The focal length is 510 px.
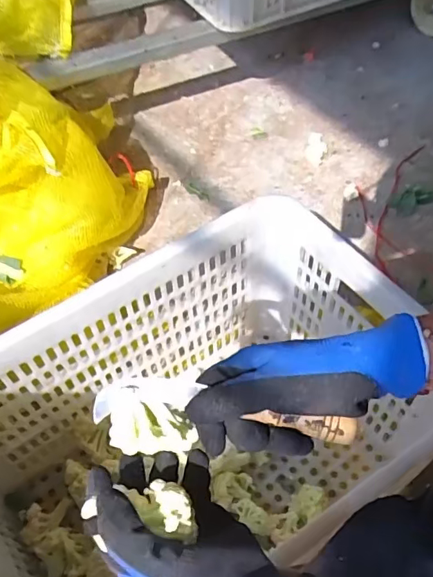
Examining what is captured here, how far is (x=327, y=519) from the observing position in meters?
0.407

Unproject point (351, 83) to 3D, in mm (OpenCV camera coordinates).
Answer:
(324, -482, 1308)

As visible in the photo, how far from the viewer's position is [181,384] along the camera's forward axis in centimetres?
82.3

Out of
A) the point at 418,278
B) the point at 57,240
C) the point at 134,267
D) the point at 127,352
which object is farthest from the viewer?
the point at 418,278

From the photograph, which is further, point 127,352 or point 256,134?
point 256,134

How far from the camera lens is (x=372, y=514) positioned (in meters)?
0.315

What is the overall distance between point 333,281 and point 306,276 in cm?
5.0

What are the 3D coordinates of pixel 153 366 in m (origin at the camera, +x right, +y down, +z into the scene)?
(-0.096, 0.122, 0.755)

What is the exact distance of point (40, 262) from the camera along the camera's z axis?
874 millimetres

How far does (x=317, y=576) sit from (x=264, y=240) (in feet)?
1.495

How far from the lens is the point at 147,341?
0.704 m

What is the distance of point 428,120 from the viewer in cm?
122.1

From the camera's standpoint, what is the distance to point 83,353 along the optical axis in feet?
2.072

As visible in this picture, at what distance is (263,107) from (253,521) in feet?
3.121

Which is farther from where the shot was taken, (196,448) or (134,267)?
(134,267)

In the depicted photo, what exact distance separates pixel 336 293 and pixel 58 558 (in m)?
0.508

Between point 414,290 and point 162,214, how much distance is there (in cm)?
51.6

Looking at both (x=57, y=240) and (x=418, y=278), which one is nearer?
(x=57, y=240)

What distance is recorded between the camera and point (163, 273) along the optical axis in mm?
618

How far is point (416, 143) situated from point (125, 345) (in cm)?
85.0

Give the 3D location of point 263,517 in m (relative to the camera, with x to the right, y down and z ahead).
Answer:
(0.063, 0.309, 0.644)

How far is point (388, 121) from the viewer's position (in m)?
1.236

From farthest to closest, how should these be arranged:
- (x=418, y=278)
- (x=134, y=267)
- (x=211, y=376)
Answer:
(x=418, y=278), (x=134, y=267), (x=211, y=376)
